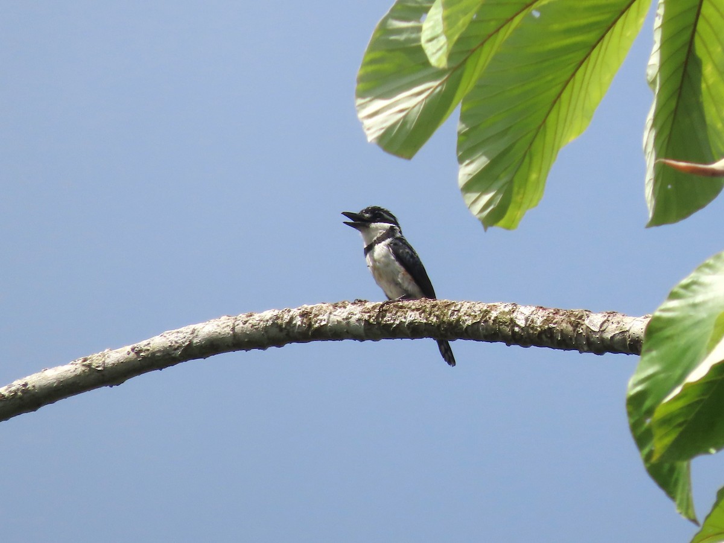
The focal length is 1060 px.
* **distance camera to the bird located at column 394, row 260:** 827 millimeters
